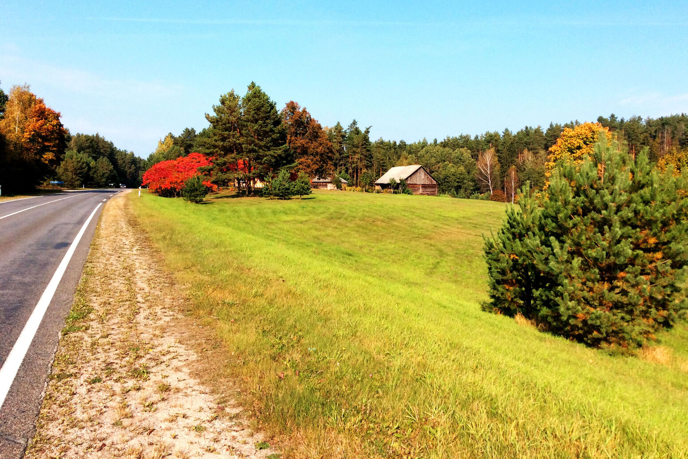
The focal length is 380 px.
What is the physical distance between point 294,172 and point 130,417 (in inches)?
2011

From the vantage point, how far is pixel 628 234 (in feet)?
33.8

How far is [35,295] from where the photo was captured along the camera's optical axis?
22.9 ft

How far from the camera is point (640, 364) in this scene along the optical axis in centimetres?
1012

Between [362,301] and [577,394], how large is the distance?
14.9 ft

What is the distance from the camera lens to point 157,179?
153 ft

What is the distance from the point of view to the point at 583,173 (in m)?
11.1

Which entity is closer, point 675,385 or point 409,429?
point 409,429

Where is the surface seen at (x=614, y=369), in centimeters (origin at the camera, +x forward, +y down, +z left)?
(919, 336, -650)

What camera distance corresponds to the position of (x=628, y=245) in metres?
10.1

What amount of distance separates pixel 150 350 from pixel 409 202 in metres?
47.7

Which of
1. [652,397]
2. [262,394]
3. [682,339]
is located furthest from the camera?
[682,339]

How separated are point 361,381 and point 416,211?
128 feet

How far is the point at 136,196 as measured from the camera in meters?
43.8

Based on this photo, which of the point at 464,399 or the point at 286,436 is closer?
the point at 286,436

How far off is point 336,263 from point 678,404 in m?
13.5

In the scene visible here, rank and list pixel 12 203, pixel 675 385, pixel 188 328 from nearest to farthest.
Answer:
pixel 188 328, pixel 675 385, pixel 12 203

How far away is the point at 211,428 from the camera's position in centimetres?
347

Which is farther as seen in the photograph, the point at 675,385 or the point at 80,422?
the point at 675,385

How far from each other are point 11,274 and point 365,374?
27.4 feet

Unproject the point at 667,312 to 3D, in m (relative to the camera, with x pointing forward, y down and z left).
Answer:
(10.41, 2.25, -8.80)

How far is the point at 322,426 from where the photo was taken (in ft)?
11.5

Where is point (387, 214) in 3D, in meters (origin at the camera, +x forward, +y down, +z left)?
(38.62, -1.55, -4.37)
